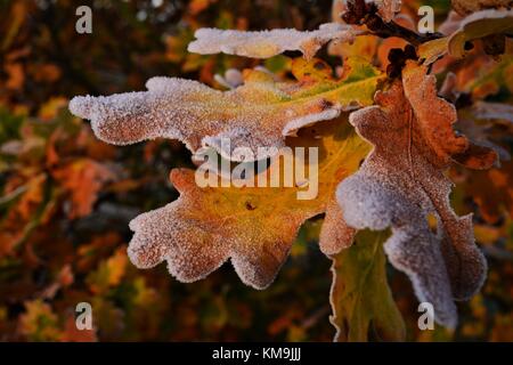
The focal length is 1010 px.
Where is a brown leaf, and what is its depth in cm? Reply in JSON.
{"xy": [415, 192], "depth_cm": 28.0}
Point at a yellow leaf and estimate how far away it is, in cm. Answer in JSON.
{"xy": [229, 108], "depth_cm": 30.2}
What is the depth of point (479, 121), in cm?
36.1
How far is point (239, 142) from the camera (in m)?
0.28
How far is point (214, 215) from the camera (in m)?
0.30
